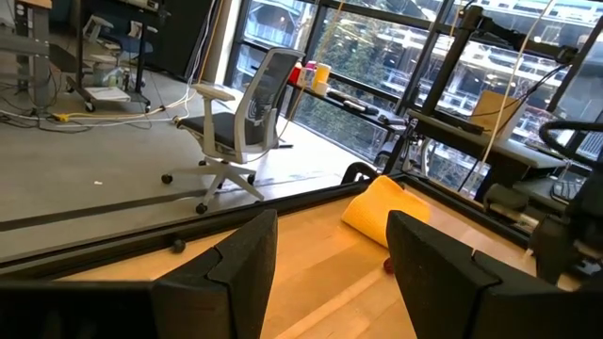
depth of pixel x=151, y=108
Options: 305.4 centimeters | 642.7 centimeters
305.4 centimeters
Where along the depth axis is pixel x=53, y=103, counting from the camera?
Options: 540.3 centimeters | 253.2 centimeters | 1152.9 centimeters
253.2 centimeters
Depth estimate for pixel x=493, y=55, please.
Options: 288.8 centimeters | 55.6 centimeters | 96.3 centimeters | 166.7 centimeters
288.8 centimeters
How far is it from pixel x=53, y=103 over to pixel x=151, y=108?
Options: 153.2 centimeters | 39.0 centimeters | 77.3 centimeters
77.3 centimeters
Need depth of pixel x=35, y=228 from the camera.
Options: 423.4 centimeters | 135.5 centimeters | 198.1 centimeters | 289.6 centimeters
135.5 centimeters
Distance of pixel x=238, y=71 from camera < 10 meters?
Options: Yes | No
Yes
